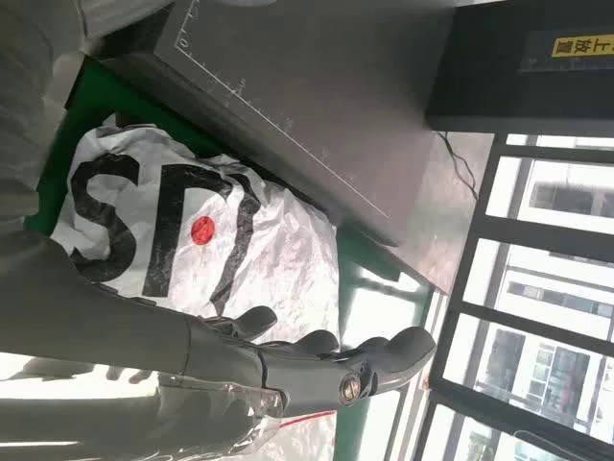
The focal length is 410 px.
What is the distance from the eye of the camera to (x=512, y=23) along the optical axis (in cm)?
48.4

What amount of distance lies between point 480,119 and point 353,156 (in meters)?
0.18

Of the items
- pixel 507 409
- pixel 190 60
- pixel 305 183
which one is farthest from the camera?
pixel 507 409

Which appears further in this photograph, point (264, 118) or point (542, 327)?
point (542, 327)

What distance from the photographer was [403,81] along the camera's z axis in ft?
1.47

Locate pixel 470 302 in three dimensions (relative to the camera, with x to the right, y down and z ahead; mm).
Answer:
(1267, 553, 3138)

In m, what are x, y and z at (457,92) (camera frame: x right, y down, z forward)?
(0.181, -0.166, 0.492)

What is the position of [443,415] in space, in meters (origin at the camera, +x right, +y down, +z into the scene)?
(0.988, 1.333, 2.913)

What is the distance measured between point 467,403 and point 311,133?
3051mm

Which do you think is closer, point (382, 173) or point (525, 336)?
point (382, 173)

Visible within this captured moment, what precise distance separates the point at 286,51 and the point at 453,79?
0.28 metres

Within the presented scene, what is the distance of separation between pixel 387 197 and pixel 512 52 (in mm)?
226

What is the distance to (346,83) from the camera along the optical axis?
366 millimetres

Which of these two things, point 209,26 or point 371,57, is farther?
point 371,57

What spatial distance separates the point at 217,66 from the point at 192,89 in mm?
22

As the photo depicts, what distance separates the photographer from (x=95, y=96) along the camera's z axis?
0.26m

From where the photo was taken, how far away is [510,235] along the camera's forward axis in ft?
10.34

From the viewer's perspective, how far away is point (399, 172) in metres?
0.47

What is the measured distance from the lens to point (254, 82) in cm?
28.2

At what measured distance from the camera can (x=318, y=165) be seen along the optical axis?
354 mm

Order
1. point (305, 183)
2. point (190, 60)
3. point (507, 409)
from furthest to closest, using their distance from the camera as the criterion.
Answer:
point (507, 409)
point (305, 183)
point (190, 60)

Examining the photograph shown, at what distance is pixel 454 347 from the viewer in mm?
3082

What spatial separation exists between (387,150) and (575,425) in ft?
9.57
